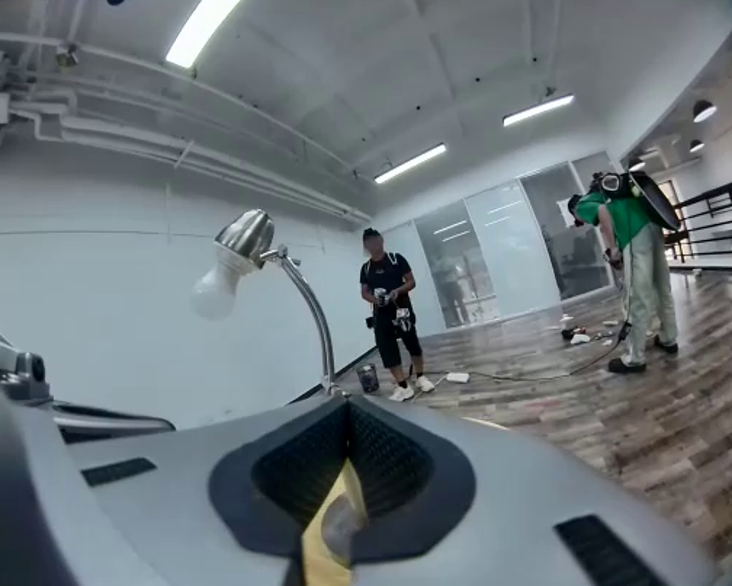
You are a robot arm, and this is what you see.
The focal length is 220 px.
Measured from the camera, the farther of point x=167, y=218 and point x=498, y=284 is point x=498, y=284.
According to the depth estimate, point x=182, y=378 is 1.55 m from the camera.
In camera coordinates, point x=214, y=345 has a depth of 1.92 m.
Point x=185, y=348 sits 1.66 m from the camera.
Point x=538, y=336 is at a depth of 2.51 m.
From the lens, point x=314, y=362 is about 3.03 m away.
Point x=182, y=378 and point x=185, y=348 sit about 0.29 m from each other.
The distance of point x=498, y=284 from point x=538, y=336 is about 1.60 m.
